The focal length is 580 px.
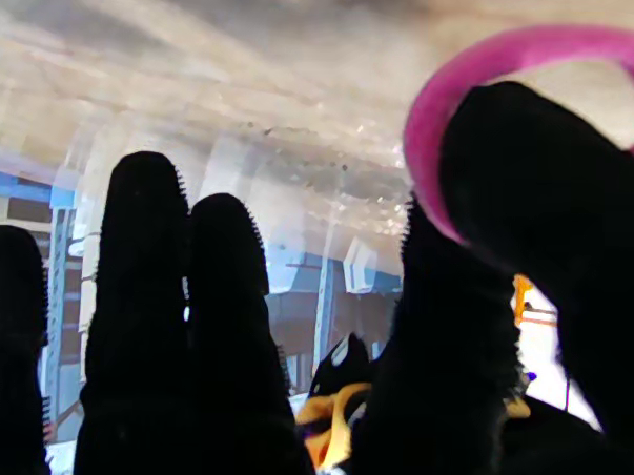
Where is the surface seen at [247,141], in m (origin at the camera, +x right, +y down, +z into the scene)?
(-0.029, -0.040, 0.231)

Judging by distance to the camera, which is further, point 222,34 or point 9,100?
point 9,100

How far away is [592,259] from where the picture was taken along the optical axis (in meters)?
0.068

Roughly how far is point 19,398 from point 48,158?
29.3 cm

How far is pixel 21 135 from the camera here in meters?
0.283

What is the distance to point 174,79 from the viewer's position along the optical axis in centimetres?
16.8

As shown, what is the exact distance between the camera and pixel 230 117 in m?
0.202

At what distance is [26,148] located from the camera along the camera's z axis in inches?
12.81

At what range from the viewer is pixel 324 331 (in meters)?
0.924

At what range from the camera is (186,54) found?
14.8 cm

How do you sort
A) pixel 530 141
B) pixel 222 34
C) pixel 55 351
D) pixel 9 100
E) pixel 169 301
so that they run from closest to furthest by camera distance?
pixel 530 141, pixel 169 301, pixel 222 34, pixel 9 100, pixel 55 351

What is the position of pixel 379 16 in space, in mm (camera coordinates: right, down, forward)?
(12, -46, 118)

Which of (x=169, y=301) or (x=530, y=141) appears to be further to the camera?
(x=169, y=301)

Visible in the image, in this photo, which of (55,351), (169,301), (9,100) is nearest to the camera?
(169,301)

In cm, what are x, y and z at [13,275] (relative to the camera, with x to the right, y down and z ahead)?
(-5.8, 0.8, 10.4)

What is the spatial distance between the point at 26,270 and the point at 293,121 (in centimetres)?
11.4

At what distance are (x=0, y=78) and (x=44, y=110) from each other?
0.121 feet

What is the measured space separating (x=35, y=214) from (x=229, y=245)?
0.451m

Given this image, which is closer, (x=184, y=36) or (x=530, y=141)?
(x=530, y=141)

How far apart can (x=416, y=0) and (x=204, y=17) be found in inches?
1.86

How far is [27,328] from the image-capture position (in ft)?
0.342

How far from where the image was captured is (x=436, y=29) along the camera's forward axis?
4.79 inches

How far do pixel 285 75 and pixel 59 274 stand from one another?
1.430 feet
